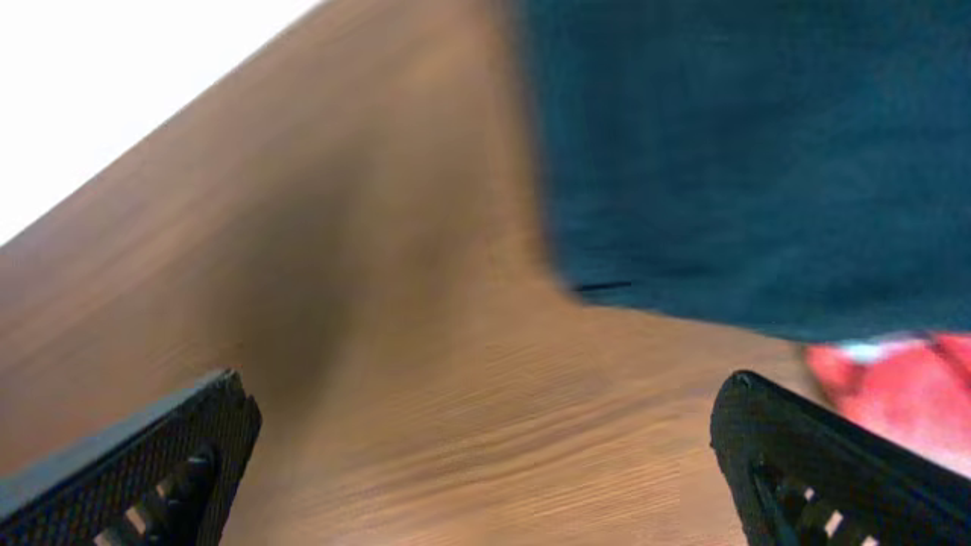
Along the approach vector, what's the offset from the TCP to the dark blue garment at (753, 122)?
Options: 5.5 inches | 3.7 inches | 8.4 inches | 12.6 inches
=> 8.4 inches
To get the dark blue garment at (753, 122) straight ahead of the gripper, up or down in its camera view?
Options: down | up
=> up
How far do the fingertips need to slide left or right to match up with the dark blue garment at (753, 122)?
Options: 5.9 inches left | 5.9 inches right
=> 5.9 inches right
